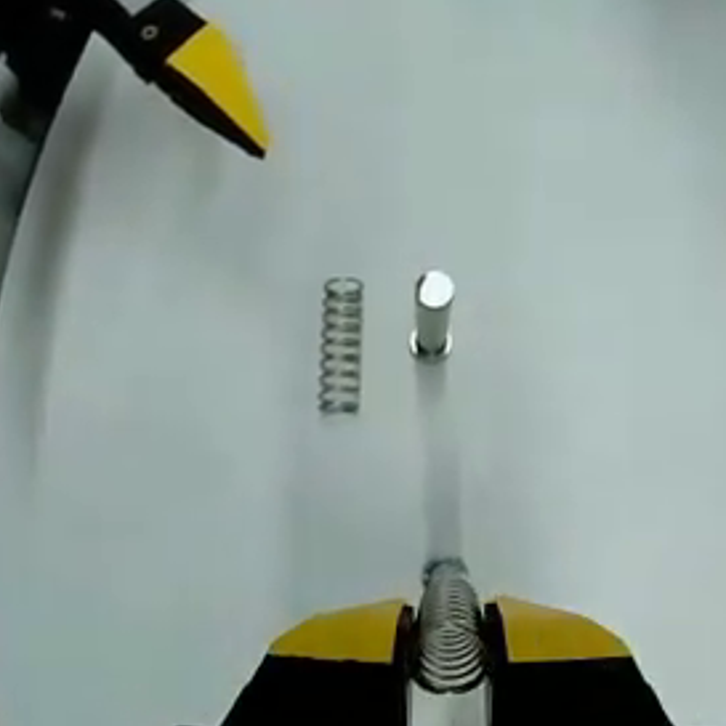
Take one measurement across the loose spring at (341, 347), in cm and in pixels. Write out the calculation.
Physical span ≈ 5.6 cm
Edge pixels: (338, 414), (345, 278)
Span in pixels = √((345 − 338)² + (414 − 278)²) = 136 px
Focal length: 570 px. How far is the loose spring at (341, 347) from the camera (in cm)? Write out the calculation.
Distance = focal length × physical span / span in pixels = 570 × 5.6 / 136 = 23.5 cm
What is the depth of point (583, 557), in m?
0.203
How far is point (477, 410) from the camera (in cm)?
21.8
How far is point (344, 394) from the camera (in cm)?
21.8
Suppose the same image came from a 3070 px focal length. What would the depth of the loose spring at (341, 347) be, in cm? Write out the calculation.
Distance = focal length × physical span / span in pixels = 3070 × 5.6 / 136 = 126.4 cm
